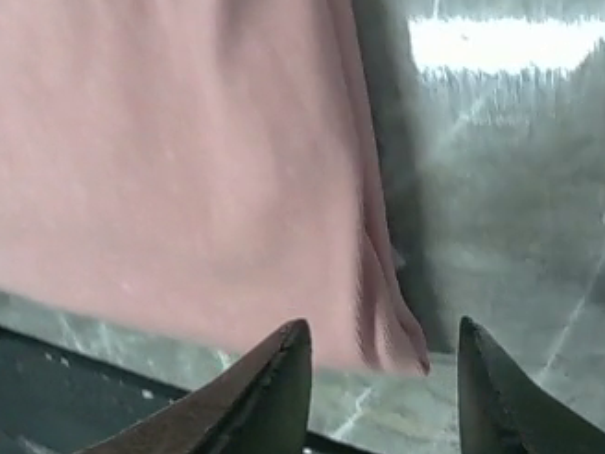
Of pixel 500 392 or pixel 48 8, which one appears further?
pixel 48 8

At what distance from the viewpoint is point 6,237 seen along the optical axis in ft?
0.88

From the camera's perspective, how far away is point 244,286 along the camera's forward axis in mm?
200

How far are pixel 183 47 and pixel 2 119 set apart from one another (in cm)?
8.8

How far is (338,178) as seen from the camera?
15.8 cm

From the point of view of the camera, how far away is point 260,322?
0.20 meters

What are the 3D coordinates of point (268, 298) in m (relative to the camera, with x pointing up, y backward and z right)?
(-0.019, -0.197, -0.009)

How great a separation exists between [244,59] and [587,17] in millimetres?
70

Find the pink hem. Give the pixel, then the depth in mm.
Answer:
[403, 334], 178 mm

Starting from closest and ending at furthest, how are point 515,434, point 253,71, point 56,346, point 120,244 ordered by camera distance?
1. point 515,434
2. point 253,71
3. point 120,244
4. point 56,346

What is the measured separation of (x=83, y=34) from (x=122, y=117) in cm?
2.2

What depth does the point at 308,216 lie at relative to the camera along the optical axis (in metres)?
0.17

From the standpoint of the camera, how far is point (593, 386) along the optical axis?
0.527ft

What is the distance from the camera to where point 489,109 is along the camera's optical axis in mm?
146

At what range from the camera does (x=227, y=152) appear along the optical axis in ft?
0.57

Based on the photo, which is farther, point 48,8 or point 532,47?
point 48,8

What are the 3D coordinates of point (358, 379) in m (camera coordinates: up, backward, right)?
(-0.045, -0.212, 0.017)
